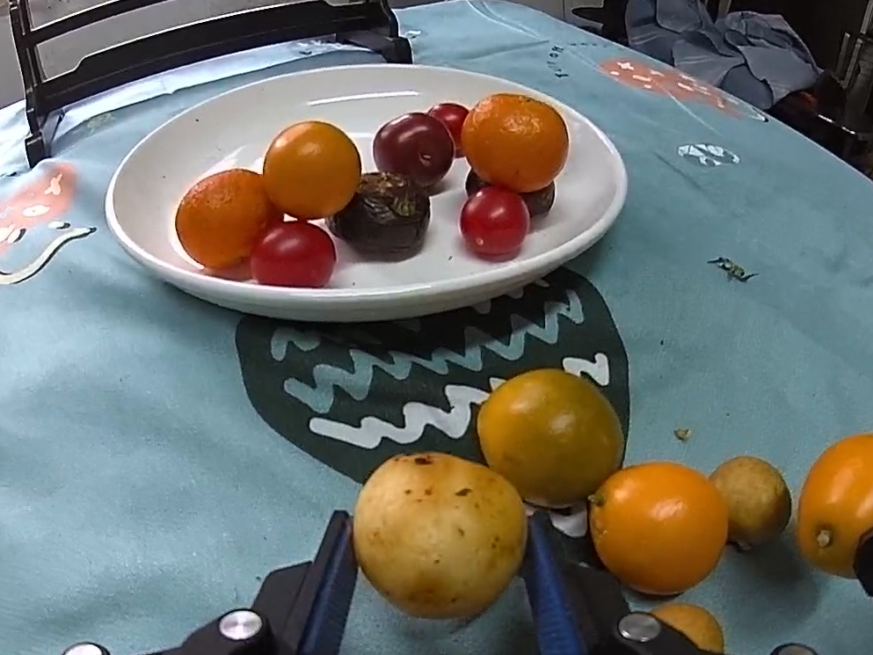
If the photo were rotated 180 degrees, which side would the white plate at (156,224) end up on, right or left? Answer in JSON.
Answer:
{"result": "right"}
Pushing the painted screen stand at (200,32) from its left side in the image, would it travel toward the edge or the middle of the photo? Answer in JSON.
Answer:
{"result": "the middle"}
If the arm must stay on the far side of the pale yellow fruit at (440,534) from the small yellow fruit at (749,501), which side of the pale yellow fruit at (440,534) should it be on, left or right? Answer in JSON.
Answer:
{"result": "left"}
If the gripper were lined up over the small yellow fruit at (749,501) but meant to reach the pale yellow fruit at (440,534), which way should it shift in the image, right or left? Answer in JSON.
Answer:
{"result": "left"}
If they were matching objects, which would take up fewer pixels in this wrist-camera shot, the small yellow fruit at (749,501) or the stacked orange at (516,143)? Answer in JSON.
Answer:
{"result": "the stacked orange"}
